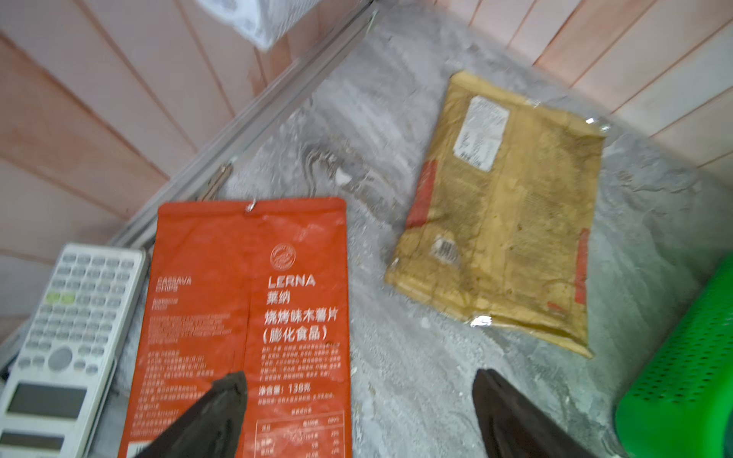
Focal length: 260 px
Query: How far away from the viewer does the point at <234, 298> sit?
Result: 24.1 cm
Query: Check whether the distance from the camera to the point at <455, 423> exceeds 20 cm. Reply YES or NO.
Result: YES
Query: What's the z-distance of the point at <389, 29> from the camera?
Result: 36.8 cm
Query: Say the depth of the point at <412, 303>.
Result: 26.1 cm
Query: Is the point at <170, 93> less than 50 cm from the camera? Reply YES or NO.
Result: YES
